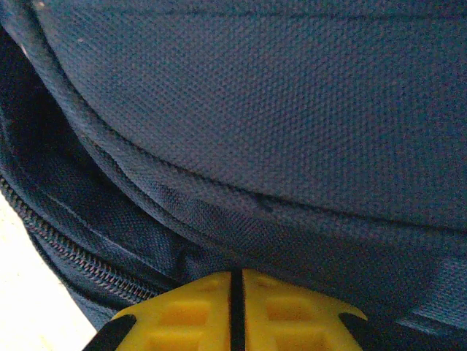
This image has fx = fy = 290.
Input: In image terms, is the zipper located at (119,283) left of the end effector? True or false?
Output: true
